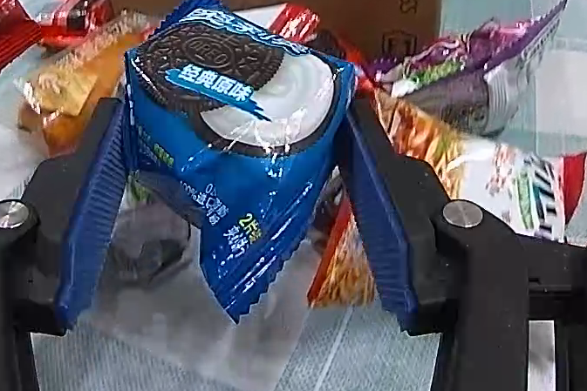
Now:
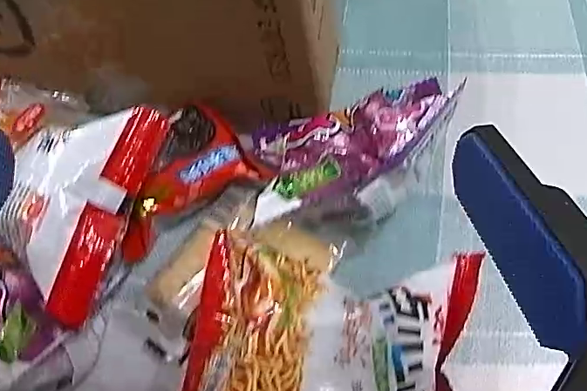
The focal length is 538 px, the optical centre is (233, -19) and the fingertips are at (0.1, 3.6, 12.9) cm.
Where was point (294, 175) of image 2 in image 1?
[425, 69]
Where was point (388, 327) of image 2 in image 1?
[528, 168]
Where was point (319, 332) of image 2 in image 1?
[471, 164]
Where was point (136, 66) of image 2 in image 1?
out of view
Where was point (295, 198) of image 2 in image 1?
[427, 83]
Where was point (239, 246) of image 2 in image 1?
[388, 104]
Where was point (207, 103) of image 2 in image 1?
[337, 31]
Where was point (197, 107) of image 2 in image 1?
[329, 32]
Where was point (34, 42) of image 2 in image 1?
out of view
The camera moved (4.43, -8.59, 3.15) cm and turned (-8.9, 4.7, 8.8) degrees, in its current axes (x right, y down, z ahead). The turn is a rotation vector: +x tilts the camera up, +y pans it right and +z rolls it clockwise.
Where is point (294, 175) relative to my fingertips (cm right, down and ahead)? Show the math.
Match in image 1: (425, 69)
Lens distortion: small
Without the rotation = (425, 69) rotated by (8.9, -4.7, -8.8) degrees = (380, -42)
Shift in y = -42 − 175 = -217 px
Pixels from centre = -42 − (-19) = -23 px
Depth = (focal length × move down − pixels from centre × move ahead) / shift = (538 × (-8.59) − (-23) × 3.15) / (-217) = (-4621.42 − (-72.45)) / (-217) = -4548.97 / (-217) = 21.0 cm
Right of the camera ≈ 2.5 cm
Down from the camera ≈ 8.0 cm
From the fingertips = (right, down, depth) − fingertips = (2.5, 8.0, 21.0) − (0.1, 3.6, 12.9) = (2.4, 4.4, 8.1) cm
If I closed now, would that point be between the fingertips? no
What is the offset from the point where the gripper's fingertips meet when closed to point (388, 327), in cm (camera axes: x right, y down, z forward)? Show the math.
Match in image 1: (528, 168)
Lens distortion: too large to triangulate
Depth by eye ≈ 13.7 cm
Right of the camera ≈ 4.8 cm
Down from the camera ≈ 10.8 cm
From the fingertips = (right, down, depth) − fingertips = (4.8, 10.8, 13.7) − (0.1, 3.6, 12.9) = (4.7, 7.2, 0.8) cm
If I closed now, would that point be between the fingertips? no
